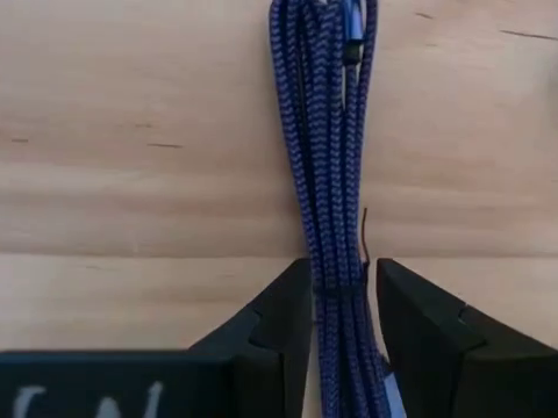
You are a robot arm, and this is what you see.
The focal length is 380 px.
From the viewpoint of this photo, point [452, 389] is 2.3 in away.
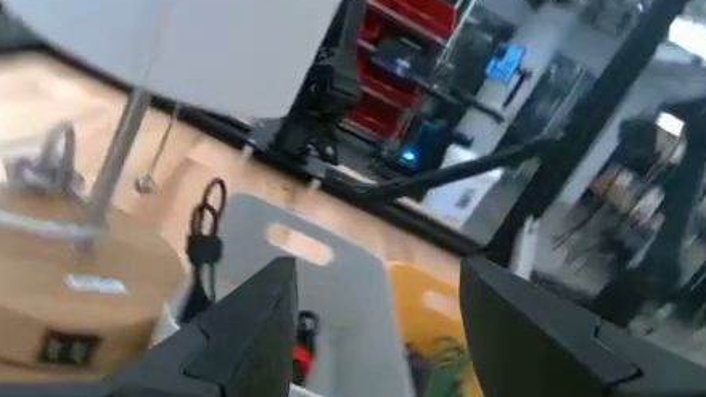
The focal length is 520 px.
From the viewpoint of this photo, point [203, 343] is 2.6 in away.
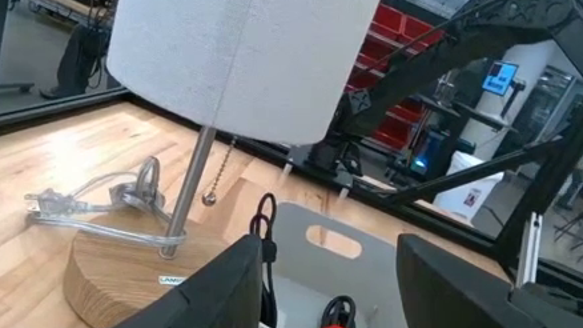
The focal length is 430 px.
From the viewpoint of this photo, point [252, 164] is 29.9 in away.
